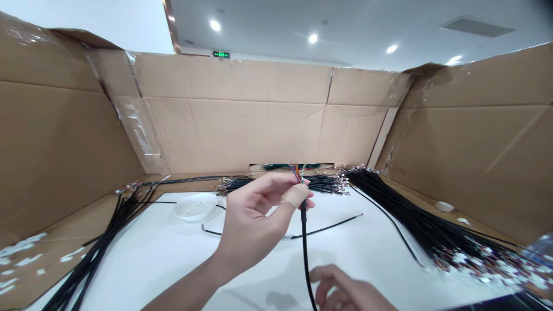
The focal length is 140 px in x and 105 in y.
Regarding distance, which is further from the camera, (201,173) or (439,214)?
(201,173)

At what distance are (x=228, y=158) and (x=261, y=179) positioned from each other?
59.0 centimetres

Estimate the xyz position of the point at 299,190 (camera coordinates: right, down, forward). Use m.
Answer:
(0.017, 0.047, 0.132)

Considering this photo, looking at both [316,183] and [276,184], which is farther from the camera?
[316,183]

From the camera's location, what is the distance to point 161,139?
1.976 feet

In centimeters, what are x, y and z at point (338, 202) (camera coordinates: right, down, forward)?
(21.0, 23.7, 51.2)

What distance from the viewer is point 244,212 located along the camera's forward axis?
0.116 metres

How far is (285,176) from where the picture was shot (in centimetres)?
14.0

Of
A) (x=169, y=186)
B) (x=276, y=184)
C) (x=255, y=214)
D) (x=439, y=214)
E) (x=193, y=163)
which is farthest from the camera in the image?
(x=193, y=163)

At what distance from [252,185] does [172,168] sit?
74.6 centimetres

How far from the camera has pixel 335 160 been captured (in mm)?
780

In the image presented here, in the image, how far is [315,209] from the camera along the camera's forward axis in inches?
18.48

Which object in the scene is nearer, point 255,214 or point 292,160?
point 255,214

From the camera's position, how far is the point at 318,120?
64.3cm

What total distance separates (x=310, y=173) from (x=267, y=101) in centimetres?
50.9

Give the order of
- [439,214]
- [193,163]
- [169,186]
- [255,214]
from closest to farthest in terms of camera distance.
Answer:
[255,214]
[439,214]
[169,186]
[193,163]

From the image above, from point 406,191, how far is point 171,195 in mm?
944

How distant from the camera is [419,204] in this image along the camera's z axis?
1.682 feet

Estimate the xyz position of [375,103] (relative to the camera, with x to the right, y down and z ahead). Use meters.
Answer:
(0.437, -0.311, 0.650)

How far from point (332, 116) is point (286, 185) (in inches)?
24.50

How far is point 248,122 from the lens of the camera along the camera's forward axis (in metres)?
0.605

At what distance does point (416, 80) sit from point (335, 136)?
455 mm

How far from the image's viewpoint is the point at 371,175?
651mm
